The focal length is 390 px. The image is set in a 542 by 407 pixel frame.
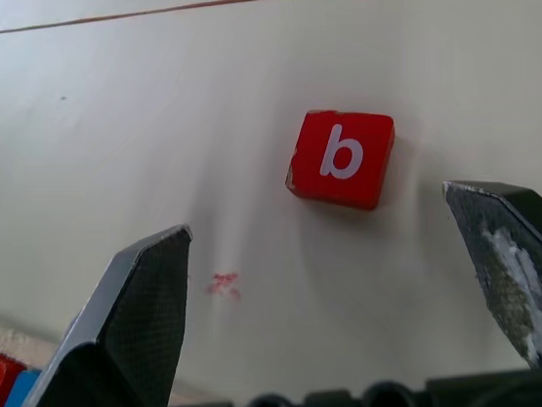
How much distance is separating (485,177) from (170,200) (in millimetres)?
108

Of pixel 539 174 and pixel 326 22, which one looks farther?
pixel 326 22

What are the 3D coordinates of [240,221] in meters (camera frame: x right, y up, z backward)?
(-0.011, -0.006, -0.135)

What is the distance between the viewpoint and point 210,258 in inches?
5.23

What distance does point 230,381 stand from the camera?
115 millimetres

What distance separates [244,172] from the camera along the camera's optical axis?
14.2 cm

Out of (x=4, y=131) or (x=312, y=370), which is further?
(x=4, y=131)

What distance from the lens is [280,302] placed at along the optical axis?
0.12 metres

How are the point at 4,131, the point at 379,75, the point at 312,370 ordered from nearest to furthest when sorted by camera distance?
the point at 312,370 < the point at 379,75 < the point at 4,131

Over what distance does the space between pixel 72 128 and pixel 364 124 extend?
0.422 feet

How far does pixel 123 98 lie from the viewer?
170 mm

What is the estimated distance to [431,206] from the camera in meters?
0.12

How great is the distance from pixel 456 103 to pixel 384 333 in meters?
0.08

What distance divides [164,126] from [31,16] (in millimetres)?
127

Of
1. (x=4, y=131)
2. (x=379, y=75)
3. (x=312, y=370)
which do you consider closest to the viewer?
(x=312, y=370)

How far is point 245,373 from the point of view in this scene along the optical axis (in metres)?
0.12

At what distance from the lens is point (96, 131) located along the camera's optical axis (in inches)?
6.56

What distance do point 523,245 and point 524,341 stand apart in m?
0.02

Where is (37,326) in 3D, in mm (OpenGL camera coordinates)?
(-83, -44, -135)

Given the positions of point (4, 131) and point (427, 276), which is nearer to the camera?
point (427, 276)

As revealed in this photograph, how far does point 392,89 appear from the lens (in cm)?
13.9

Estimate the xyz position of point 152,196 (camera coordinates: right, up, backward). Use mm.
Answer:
(-45, 3, -147)

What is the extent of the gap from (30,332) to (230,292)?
0.245 ft
